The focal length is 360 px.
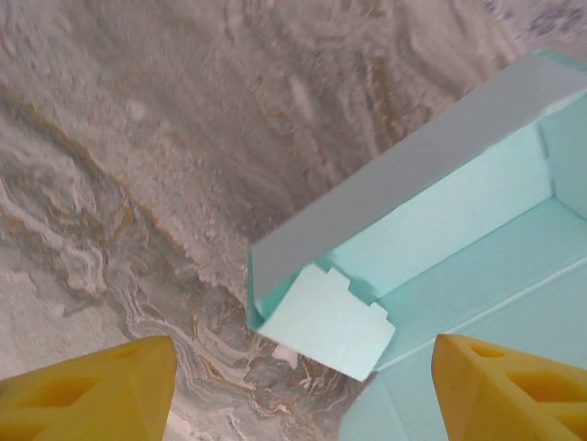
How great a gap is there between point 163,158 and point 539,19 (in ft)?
1.476

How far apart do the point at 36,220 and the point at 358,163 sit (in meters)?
0.214

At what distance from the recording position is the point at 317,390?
256 millimetres

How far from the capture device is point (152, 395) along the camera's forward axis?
0.264ft

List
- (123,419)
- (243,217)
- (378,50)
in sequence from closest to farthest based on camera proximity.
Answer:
(123,419) < (243,217) < (378,50)

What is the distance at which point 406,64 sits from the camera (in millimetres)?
322

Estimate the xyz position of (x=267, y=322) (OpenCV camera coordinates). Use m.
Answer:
(-0.013, 0.043, 0.152)

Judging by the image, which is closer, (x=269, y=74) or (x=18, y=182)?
(x=18, y=182)

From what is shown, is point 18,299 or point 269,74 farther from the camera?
point 269,74

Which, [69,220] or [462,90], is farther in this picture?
[462,90]

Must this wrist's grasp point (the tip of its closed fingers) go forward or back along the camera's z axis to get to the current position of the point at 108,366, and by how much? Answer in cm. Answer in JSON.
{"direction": "back", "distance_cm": 1.9}

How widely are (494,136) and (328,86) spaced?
177 mm

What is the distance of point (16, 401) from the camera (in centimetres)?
6.2

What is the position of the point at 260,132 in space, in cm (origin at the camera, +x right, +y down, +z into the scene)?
(-2.6, -6.0, 24.5)

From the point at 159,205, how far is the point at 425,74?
26.7 centimetres

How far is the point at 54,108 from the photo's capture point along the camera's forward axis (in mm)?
185

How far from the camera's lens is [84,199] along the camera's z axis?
7.49 inches

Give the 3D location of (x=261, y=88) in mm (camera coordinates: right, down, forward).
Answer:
(-25, -91, 247)

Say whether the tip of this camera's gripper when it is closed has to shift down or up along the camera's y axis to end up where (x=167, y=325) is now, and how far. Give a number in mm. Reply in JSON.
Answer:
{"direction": "down", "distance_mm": 26}

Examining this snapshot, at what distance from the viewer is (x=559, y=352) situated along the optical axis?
0.163 meters

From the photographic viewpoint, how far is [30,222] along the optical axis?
0.582 ft

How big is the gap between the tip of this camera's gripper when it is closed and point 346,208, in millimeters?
70

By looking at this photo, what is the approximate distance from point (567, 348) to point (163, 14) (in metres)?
0.280

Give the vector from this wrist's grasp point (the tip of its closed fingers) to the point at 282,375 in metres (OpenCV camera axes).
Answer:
(-0.012, 0.069, 0.150)

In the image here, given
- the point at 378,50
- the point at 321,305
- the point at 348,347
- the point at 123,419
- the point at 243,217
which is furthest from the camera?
the point at 378,50

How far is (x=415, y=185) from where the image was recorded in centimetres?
13.2

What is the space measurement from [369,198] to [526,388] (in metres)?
0.085
